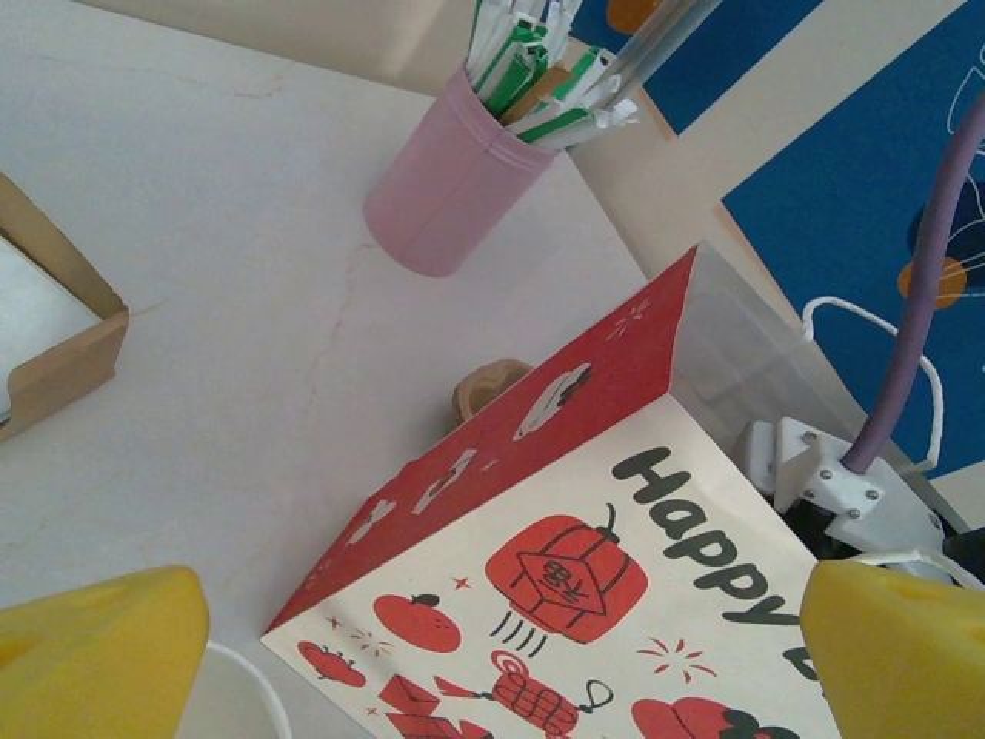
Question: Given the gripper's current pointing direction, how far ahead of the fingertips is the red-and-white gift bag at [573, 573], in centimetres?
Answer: 7.9 centimetres.

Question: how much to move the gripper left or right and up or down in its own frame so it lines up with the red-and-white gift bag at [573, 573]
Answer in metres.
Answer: 0.024 metres to the right, 0.073 metres down.

